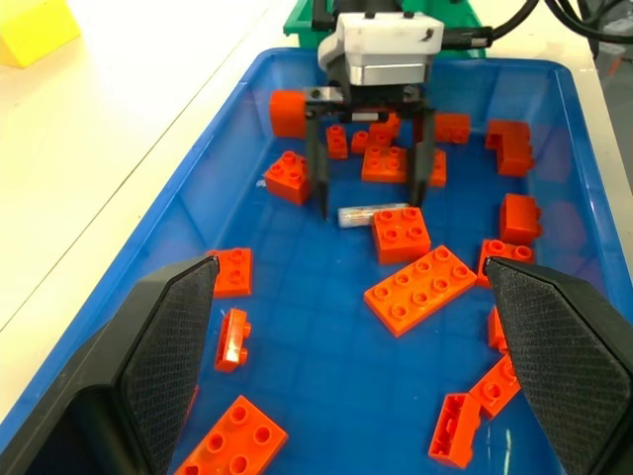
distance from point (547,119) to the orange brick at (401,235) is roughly 14 centimetres
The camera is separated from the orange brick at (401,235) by 24 centimetres.
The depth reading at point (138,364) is 6 centimetres.
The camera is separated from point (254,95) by 30 centimetres.
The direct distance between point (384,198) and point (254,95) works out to 13 centimetres.
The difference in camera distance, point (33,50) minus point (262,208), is 19 centimetres.
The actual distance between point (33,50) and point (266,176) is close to 41 centimetres.
